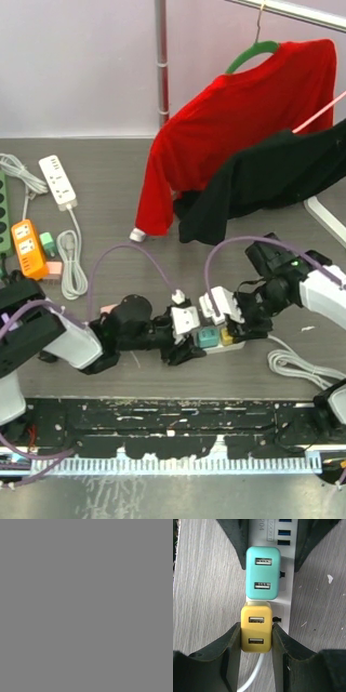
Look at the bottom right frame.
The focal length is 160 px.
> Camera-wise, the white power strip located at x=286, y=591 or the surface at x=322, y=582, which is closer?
The white power strip located at x=286, y=591
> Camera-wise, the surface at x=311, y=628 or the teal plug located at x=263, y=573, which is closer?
The teal plug located at x=263, y=573
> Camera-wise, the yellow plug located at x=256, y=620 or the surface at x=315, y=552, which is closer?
The yellow plug located at x=256, y=620
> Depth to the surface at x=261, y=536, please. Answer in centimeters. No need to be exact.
Approximately 15 centimeters
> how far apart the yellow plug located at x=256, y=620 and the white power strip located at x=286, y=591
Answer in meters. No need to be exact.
Approximately 0.06 meters
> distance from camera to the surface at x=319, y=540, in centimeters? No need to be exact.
Approximately 12 centimeters
